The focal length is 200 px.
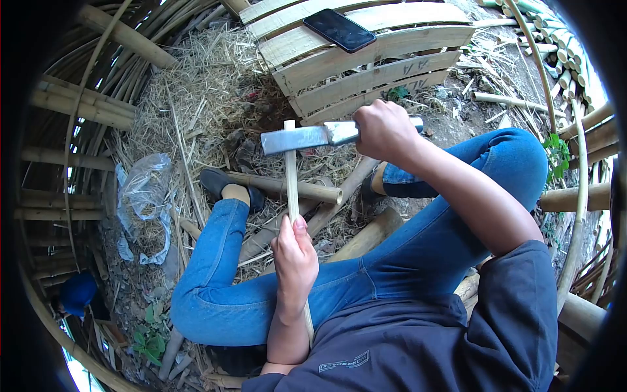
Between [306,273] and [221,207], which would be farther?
[221,207]

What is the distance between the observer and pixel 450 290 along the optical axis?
0.317m

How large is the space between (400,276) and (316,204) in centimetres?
34.6

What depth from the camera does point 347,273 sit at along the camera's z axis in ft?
1.327

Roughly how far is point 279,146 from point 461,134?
2.330 ft

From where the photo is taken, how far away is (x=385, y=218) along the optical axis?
1.796ft

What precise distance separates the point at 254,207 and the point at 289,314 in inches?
16.66

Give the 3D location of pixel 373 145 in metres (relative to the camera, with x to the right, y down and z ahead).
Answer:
(0.078, -0.081, 0.273)

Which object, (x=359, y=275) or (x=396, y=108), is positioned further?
(x=359, y=275)

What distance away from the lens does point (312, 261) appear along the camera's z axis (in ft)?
0.926

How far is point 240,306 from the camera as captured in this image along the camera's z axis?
0.334m

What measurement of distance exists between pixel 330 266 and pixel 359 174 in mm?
286

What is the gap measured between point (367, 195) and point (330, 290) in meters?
0.323

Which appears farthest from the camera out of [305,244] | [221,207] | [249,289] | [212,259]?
[221,207]

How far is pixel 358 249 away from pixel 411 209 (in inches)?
8.73

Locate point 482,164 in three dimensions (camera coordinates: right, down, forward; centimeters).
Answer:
(26.2, -6.1, 23.9)

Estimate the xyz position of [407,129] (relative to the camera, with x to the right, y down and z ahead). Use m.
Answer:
(0.125, -0.104, 0.252)

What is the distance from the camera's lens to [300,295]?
10.64 inches

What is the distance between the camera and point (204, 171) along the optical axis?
64.8 cm

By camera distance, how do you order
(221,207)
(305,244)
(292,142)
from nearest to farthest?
(292,142) → (305,244) → (221,207)

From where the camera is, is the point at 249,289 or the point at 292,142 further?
the point at 249,289

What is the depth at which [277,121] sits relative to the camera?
2.257ft

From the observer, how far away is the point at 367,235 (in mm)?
551
